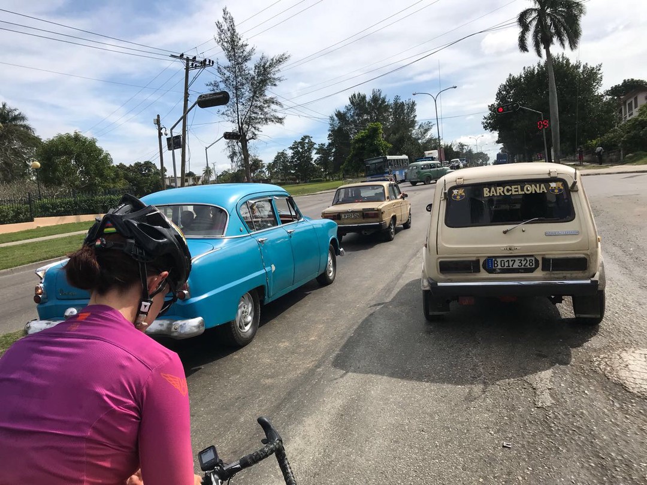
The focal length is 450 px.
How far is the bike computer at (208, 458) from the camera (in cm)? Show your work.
Opposite edges: (204, 448), (213, 469)
Actual size ≈ 6.9 cm
Apparent size = sqrt((213 - 204)^2 + (469 - 448)^2) = 23 px
Distance from the camera = focal length * actual size / apparent size = 450 * 6.9 / 23 = 135.0 cm
